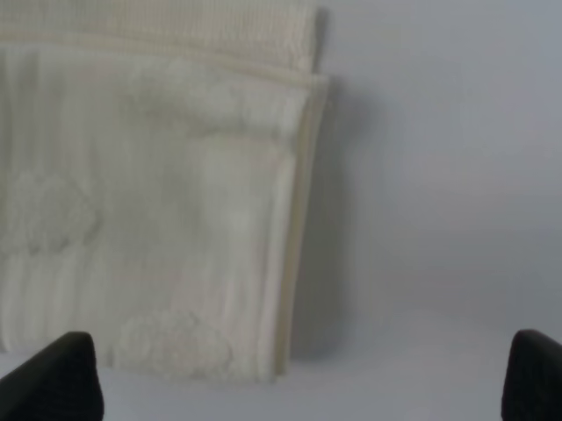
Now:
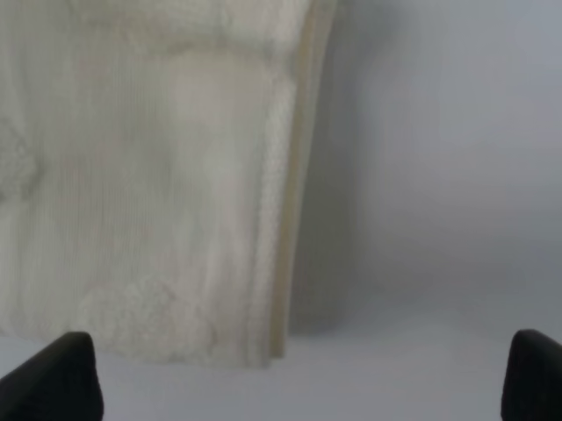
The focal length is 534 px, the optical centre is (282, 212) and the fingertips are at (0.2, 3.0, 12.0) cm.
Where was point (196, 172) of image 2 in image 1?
[218, 223]
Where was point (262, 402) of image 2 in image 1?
[268, 416]
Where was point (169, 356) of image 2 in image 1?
[192, 371]
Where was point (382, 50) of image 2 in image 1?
[363, 130]
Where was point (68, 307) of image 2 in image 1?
[113, 330]
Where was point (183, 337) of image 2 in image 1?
[204, 355]
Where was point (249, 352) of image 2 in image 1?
[259, 366]
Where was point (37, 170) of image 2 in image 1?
[96, 222]
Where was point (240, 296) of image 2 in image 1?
[251, 321]
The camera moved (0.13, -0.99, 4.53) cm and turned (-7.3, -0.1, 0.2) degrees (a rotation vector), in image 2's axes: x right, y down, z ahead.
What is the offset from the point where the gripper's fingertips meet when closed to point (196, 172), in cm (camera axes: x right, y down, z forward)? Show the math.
Same point in image 1: (218, 223)
Lens distortion: small
Corrected for the turn = (218, 223) rotated by (7.3, 0.1, -0.2) degrees = (219, 155)
Shift in x = 219 - 196 = 23 px
Pixels from centre = 219 - 282 = -63 px
Depth = (focal length · move right - pixels from centre · move ahead) / shift = (534 · 0.13 - (-63) · 4.53) / 23 = (69.42 - (-285.39)) / 23 = 354.81 / 23 = 15.4 cm
Right of the camera = (x - centre x) · depth / focal length = (196 - 282) · 15.4 / 534 = -2.5 cm
Down from the camera = (y - centre y) · depth / focal length = (172 - 212) · 15.4 / 534 = -1.2 cm
Offset = (right, down, depth) - fingertips = (-2.5, -1.2, 15.4) - (0.2, 3.0, 12.0) = (-2.7, -4.2, 3.4) cm
Is that point where the fingertips would close? no
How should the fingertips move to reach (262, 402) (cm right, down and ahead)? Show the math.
Same point in image 1: (268, 416)
Lens distortion: small
Corrected for the turn = (268, 416) rotated by (7.3, 0.1, -0.2) degrees = (270, 341)
Shift in y = 341 - 402 = -61 px
Pixels from centre = 341 - 212 = 129 px
Depth = (focal length · move down - pixels from centre · move ahead) / shift = (534 · (-0.99) - 129 · 4.53) / (-61) = (-528.66 - 584.37) / (-61) = -1113.03 / (-61) = 18.2 cm
Right of the camera = (x - centre x) · depth / focal length = (262 - 282) · 18.2 / 534 = -0.7 cm
Down from the camera = (y - centre y) · depth / focal length = (402 - 212) · 18.2 / 534 = 6.5 cm
Offset = (right, down, depth) - fingertips = (-0.7, 6.5, 18.2) - (0.2, 3.0, 12.0) = (-0.9, 3.5, 6.2) cm
Is that point where the fingertips would close? no
